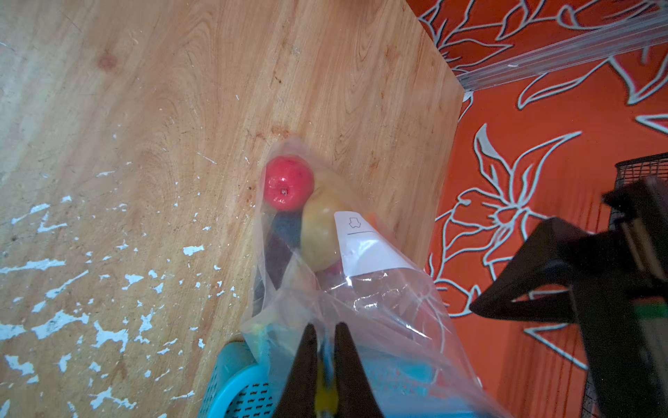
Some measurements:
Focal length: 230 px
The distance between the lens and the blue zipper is 8.5 cm.
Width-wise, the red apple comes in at 5.9 cm.
